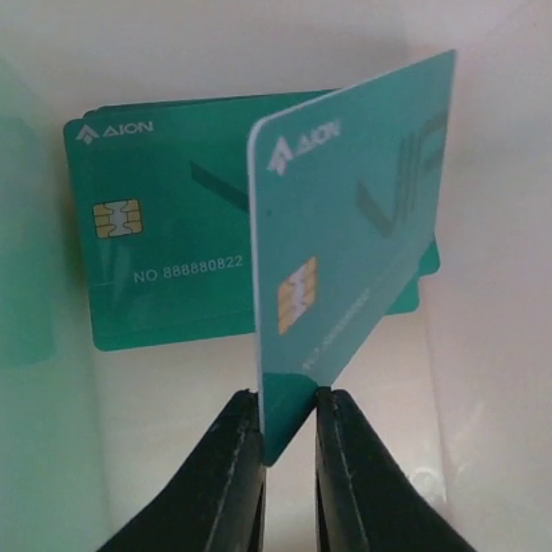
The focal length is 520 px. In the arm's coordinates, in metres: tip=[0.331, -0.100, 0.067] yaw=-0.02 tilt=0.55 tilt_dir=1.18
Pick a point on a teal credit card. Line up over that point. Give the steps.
Teal credit card: pixel (352, 226)
Where the gripper would land: (291, 420)
Offset right in the picture: about 0.009 m
Offset up in the picture: about 0.035 m
Picture right, in the arm's axes = (cos(yaw), sin(yaw)) = (cos(-0.02), sin(-0.02)) = (1.000, -0.020)
Picture up, in the arm's axes = (-sin(yaw), cos(yaw)) = (0.020, 1.000)
Move = offset right * picture right + offset up * picture up = 0.009 * (1.000, -0.020) + 0.035 * (0.020, 1.000) = (0.010, 0.035) m
Target = tip + move = (0.331, -0.100) + (0.010, 0.035) = (0.341, -0.065) m
Distance to move = sqrt(0.010^2 + 0.035^2) = 0.036 m
Lined up to begin with (within 0.02 m)? 0.036 >= 0.02, so no
